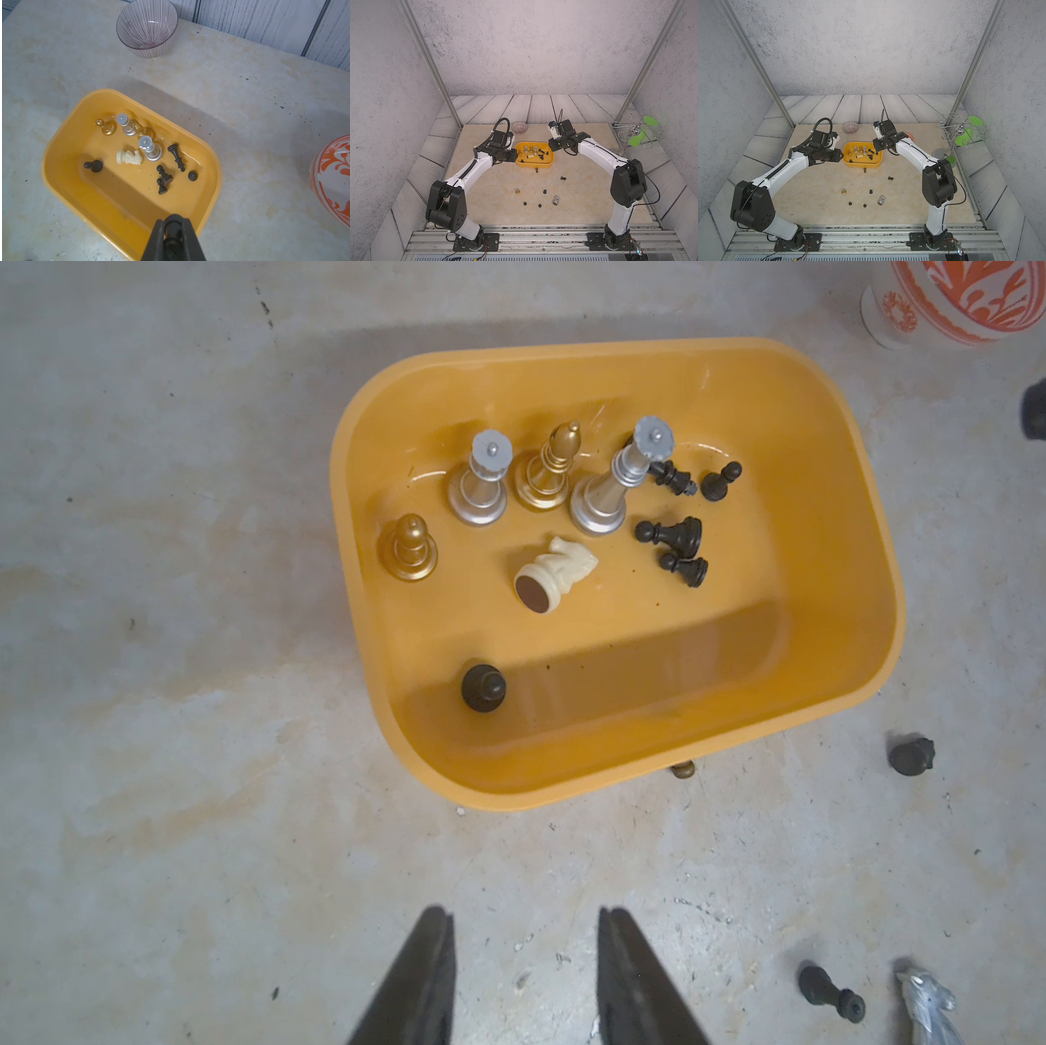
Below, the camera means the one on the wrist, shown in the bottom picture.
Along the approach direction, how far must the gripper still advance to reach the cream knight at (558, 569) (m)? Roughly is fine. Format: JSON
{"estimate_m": 0.17}
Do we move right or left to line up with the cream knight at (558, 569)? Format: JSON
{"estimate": "right"}
